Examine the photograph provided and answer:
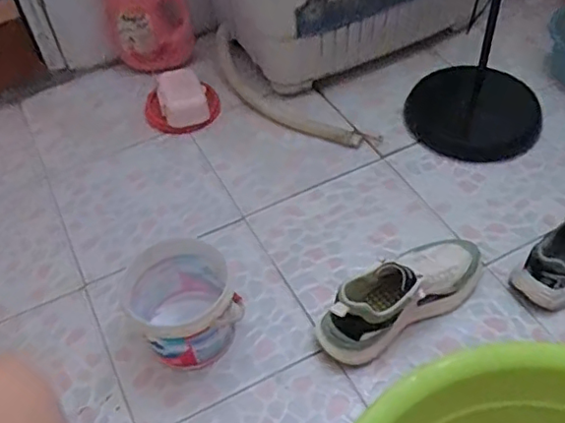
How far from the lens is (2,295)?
957 mm

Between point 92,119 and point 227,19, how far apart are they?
36.1 cm

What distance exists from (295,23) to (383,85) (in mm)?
246

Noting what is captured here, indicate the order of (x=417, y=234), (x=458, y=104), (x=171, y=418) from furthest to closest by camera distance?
(x=458, y=104) → (x=417, y=234) → (x=171, y=418)

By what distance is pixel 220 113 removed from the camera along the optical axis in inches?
46.87

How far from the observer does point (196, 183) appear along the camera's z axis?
1.074 metres

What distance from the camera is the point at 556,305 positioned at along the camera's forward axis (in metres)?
0.887

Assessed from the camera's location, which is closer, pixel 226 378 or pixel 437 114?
pixel 226 378

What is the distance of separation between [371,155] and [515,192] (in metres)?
0.263

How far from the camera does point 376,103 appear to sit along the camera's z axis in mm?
1212

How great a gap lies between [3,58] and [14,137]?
0.242 meters

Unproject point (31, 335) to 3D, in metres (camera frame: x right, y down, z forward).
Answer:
(-0.375, 0.187, 0.886)

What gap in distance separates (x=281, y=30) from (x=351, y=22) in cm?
14.4

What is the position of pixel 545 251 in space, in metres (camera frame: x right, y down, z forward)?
(0.389, 0.059, 0.872)

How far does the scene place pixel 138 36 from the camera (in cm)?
123.7

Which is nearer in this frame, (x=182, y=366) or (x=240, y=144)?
(x=182, y=366)

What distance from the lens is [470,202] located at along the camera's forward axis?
1026 millimetres

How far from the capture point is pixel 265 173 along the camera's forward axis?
1.101m

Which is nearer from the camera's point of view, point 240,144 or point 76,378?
point 76,378

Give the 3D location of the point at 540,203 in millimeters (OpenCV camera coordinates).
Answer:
(443, -14, 1013)

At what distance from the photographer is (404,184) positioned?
1.060 meters

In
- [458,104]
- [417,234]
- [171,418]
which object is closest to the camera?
[171,418]

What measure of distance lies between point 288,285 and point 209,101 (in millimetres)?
458
